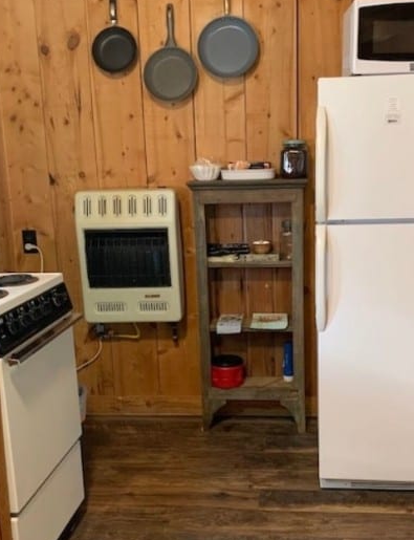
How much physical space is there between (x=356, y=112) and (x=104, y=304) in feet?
4.93

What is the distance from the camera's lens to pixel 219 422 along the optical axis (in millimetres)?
3193

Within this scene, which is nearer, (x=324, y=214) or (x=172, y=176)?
(x=324, y=214)

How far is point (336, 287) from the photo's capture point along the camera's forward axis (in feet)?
7.64

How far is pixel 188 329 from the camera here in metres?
3.21

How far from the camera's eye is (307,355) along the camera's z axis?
314cm

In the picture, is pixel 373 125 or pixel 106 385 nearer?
pixel 373 125

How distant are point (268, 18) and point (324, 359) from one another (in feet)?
5.22

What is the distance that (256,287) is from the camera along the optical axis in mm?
3147

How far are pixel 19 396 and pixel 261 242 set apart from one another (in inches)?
59.6

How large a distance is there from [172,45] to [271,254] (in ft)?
3.57

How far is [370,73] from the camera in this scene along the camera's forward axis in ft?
7.69

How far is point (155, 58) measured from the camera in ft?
9.69

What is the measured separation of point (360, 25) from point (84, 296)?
5.65 ft

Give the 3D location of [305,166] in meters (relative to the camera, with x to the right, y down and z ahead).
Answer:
(0.45, -0.48, 2.86)

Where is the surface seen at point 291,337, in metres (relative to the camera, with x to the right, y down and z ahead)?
(0.43, 0.34, 3.14)

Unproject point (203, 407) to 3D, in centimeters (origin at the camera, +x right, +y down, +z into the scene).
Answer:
(-2, 68, 306)

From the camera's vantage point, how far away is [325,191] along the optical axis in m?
2.27

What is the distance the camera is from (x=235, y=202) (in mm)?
2865

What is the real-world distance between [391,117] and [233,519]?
1.60 m
